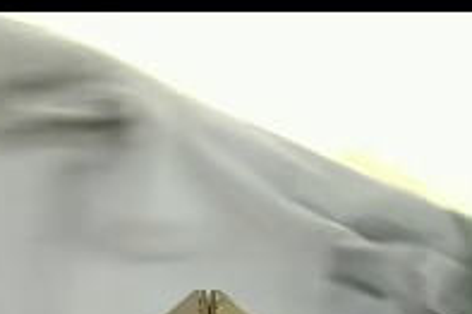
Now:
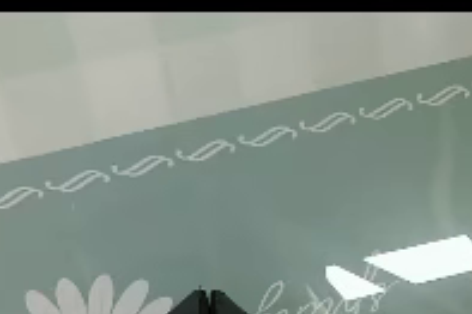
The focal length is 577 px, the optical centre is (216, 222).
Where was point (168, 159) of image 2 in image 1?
out of view
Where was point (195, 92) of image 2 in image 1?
out of view
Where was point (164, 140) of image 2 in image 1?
out of view
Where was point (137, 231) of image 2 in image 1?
out of view
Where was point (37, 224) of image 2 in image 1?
out of view
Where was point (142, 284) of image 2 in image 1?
out of view
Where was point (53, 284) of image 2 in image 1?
out of view
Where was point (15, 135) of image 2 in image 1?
out of view
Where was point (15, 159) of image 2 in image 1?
out of view
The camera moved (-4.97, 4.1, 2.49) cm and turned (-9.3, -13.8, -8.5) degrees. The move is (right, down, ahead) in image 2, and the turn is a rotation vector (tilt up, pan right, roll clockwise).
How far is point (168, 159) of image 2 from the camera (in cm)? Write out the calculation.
In image 1: out of view, so can't triangulate
Depth ≈ 31.0 cm
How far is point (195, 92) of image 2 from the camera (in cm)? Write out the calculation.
In image 1: out of view, so can't triangulate
Depth ≈ 29.9 cm
